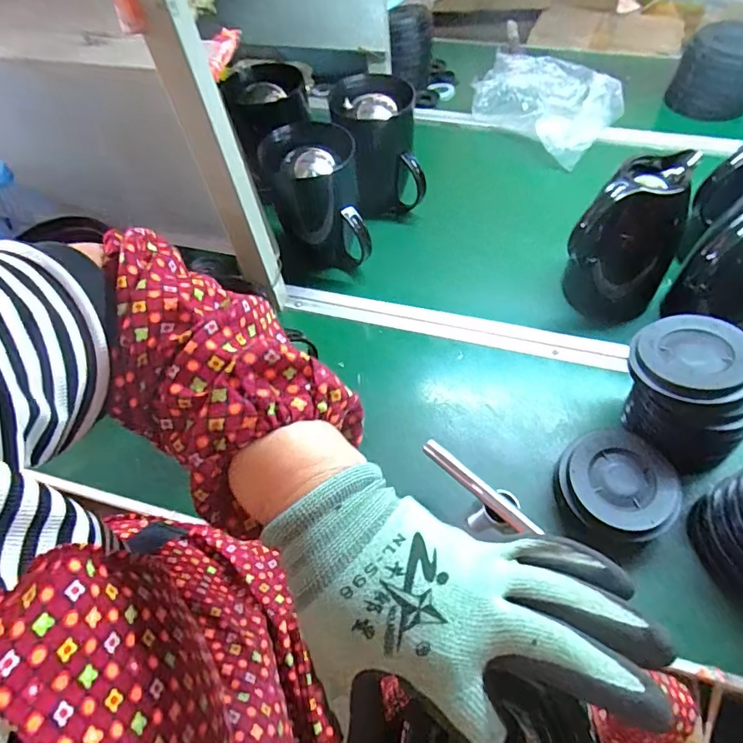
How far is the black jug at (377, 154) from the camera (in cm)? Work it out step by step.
Endpoints: (367, 73), (387, 217)
Physical size ≈ 23.7 cm
Size in pixels = √((387 − 367)² + (217 − 73)²) = 145 px
Focal length ≈ 490 px
Distance = focal length × physical size ÷ size in pixels = 490 × 23.7 ÷ 145 = 80.1 cm
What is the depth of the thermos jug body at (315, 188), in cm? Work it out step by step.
Endpoints: (298, 122), (325, 269)
Physical size ≈ 22.2 cm
Size in pixels = √((325 − 298)² + (269 − 122)²) = 149 px
Distance = focal length × physical size ÷ size in pixels = 490 × 22.2 ÷ 149 = 73.0 cm
